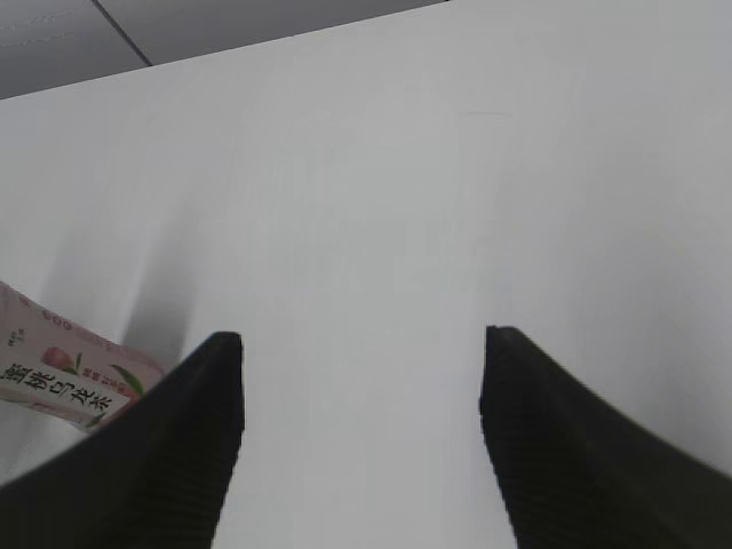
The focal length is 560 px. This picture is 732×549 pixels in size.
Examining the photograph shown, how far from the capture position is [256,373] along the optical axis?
0.402 meters

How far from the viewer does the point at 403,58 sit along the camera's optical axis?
19.46 inches

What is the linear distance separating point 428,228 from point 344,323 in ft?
0.300

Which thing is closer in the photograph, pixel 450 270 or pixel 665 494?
pixel 665 494

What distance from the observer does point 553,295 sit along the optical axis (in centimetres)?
35.5

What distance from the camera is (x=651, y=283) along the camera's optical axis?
33.8cm

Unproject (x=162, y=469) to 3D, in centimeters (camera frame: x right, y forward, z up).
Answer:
(-2.8, 7.7, -2.9)

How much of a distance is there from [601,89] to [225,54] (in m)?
0.370

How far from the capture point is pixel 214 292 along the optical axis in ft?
1.469

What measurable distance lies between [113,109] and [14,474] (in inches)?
14.45

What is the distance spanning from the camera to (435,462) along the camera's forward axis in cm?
33.4

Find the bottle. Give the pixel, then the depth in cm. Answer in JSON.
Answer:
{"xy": [68, 383], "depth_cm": 32.9}

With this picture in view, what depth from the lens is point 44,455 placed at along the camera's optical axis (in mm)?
434

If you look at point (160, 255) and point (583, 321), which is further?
point (160, 255)

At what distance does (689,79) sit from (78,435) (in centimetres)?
51.5

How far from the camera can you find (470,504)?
0.317 meters

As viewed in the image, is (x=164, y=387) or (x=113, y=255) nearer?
(x=164, y=387)

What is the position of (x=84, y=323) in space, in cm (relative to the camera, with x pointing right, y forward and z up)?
(-24.2, 48.0, -5.9)
